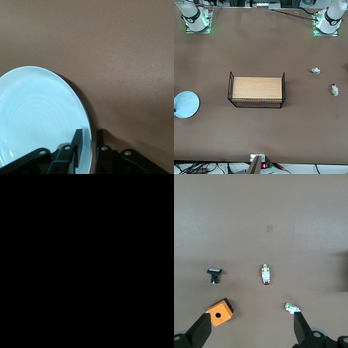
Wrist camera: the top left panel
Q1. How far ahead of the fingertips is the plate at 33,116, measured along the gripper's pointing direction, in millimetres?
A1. Roughly 29 mm

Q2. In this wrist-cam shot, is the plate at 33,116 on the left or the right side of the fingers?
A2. Left

